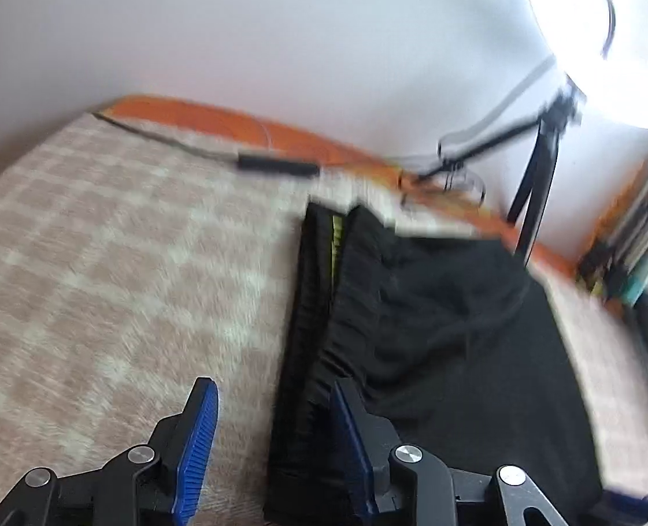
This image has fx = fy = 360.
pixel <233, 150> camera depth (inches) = 12
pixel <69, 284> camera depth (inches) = 6
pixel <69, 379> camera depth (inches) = 5
